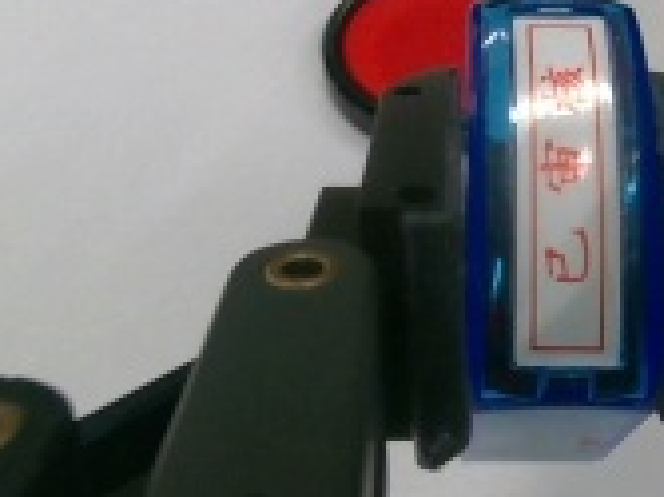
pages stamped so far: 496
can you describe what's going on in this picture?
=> a dark robotic gripper is up against a blue stamp with red characters on its white label. behind it there's a round red pad with a black rim, all over a plain whitish surface.
Depth-wise, which is further back, the surface at (495, 81) or the surface at (137, 459)?
=> the surface at (495, 81)
What's the range from the camera to the stamp at (558, 228) (cm)? No need to be exact. Write numbers in words.
=> nine centimetres
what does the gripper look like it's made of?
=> it looks like dark, matte plastic or metal with brassy rings at the joints.
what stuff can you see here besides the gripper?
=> there's a blue stamp with a white label and a round red pad with a black rim on a pale surface.
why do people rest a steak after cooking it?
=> resting lets the juices settle back into the meat so fewer run out when you cut it.
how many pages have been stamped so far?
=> 496 pages
